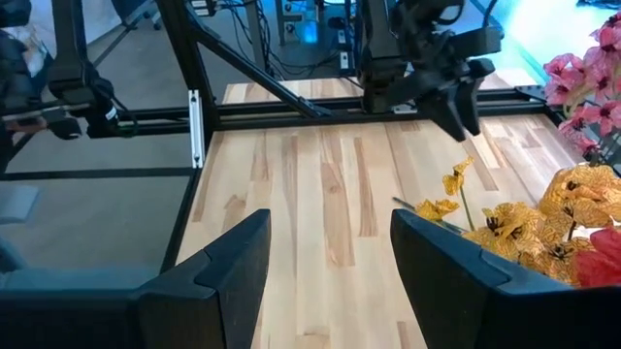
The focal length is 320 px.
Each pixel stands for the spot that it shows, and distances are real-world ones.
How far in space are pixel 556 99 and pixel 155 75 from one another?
9.264 feet

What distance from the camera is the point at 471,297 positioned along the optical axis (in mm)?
66

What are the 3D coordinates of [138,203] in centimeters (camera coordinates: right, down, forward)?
(-91.8, 16.8, 168.3)

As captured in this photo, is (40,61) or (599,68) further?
(40,61)

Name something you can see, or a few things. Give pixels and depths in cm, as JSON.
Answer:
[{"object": "yellow flowers", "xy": [530, 228], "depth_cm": 17.6}]

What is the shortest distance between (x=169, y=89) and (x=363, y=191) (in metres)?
2.31

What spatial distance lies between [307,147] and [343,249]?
24.2cm

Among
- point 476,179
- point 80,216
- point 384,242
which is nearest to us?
point 384,242

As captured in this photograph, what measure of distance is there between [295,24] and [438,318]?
9.978ft

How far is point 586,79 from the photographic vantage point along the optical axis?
1.001 feet

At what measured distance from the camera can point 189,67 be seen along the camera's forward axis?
587mm

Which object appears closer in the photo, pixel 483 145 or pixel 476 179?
pixel 476 179

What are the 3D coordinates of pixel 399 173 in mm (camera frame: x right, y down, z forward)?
(168, 2, 586)

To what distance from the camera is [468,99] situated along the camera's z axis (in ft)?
1.43

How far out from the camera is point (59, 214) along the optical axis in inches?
65.41

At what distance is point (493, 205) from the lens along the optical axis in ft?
1.73

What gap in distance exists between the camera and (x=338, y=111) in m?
0.70

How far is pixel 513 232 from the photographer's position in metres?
0.17
